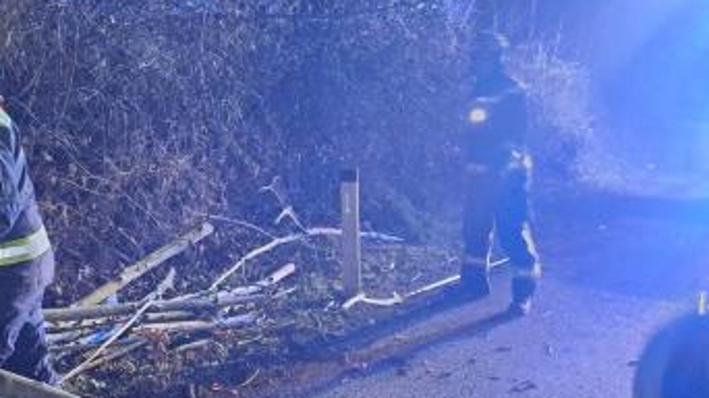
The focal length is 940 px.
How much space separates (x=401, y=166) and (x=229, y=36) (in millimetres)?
3014

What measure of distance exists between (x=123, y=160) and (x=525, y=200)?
3.40m

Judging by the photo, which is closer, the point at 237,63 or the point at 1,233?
the point at 1,233

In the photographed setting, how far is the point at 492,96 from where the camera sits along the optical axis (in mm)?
7653

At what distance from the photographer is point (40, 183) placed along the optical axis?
7.30m

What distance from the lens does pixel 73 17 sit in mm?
7693

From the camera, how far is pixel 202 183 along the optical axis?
868 centimetres

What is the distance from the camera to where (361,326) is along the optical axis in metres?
7.08

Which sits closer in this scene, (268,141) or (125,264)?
(125,264)

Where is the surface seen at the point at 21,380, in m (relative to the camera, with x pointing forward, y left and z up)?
(3.23, 1.18, -0.64)

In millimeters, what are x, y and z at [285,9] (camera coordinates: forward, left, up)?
(10455, 775, 2095)

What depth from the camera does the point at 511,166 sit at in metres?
7.69

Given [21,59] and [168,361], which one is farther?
[21,59]

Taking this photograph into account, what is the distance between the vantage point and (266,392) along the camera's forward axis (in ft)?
18.9

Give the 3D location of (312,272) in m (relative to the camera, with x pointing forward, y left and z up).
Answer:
(8.40, 0.38, -0.66)

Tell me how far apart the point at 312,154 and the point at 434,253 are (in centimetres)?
197

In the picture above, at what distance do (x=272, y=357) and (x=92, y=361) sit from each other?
4.08ft

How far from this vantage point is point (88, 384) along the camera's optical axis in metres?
5.67

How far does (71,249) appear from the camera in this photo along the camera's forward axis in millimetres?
7361

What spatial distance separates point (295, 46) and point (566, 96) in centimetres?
565

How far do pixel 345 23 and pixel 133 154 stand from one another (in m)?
3.84

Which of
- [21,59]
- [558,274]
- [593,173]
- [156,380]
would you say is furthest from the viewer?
[593,173]

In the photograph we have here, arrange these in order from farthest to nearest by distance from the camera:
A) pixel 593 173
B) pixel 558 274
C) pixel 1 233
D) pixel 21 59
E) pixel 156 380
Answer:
1. pixel 593 173
2. pixel 558 274
3. pixel 21 59
4. pixel 156 380
5. pixel 1 233
